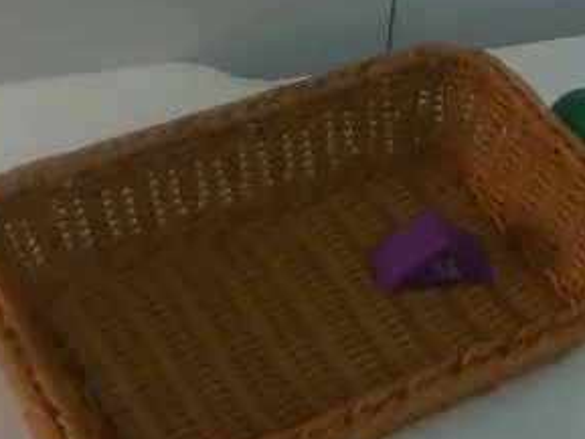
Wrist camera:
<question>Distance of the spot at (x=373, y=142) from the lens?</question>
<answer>26.6 in.</answer>
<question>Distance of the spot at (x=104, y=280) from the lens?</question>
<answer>24.4 in.</answer>
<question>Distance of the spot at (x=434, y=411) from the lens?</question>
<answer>22.6 in.</answer>
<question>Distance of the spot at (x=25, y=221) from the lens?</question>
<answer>23.3 in.</answer>
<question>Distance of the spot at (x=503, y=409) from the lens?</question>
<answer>22.9 in.</answer>
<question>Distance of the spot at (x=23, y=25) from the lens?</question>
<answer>28.3 in.</answer>
